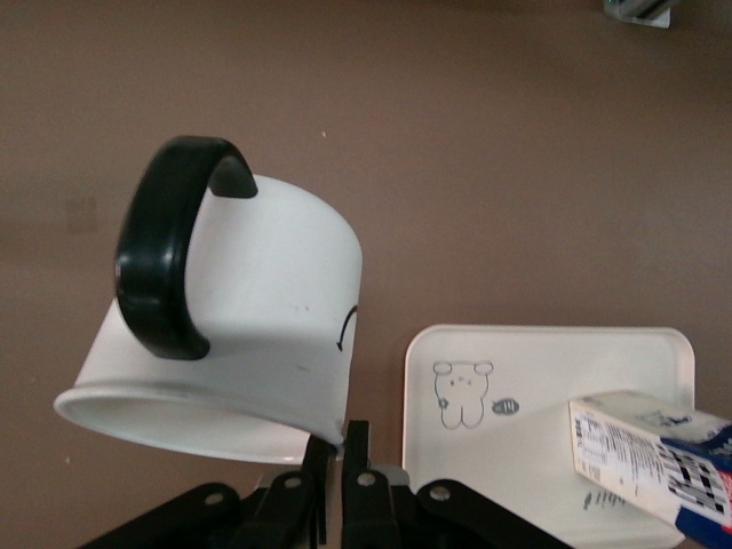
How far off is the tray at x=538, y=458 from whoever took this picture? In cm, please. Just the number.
42.6
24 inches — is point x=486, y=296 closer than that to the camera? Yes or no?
yes
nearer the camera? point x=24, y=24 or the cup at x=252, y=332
cup at x=252, y=332
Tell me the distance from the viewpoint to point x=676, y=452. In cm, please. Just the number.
32.0
